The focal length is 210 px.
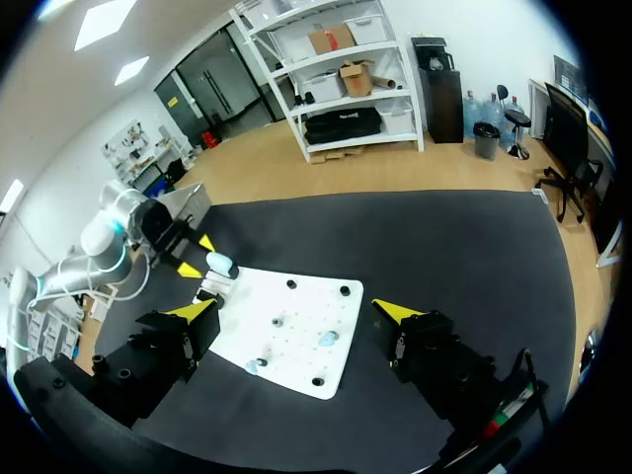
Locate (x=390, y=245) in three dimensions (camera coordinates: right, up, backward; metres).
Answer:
(0.130, -0.022, -0.289)

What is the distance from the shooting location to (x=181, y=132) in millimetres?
3982

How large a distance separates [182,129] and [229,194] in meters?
3.276

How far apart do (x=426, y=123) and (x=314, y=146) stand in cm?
123.9

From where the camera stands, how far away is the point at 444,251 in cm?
24.4

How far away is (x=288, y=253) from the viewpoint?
1.167ft

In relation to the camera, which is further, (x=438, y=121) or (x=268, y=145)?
(x=268, y=145)

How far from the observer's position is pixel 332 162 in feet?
6.270

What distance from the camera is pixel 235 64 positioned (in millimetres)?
2733

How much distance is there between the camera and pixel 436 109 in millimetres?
1301

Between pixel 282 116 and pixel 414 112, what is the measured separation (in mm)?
2799

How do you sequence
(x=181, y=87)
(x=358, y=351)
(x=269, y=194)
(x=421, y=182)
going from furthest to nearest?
1. (x=181, y=87)
2. (x=269, y=194)
3. (x=421, y=182)
4. (x=358, y=351)

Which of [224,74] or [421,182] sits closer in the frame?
[421,182]

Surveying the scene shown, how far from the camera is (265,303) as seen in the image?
0.299 m

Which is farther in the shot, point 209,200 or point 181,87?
point 181,87

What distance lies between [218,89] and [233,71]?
20.54 inches

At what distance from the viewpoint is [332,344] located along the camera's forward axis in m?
0.223

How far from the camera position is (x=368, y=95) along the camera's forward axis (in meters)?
1.352

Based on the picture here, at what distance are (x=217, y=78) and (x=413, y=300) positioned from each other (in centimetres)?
444.0

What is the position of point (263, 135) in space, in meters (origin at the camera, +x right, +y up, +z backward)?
(-0.677, 1.640, -3.321)

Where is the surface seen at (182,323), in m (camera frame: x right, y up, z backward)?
(-0.047, -0.036, -0.066)

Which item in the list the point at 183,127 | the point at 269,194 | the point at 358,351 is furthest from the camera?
the point at 183,127

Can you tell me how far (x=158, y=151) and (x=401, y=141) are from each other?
4.457 m
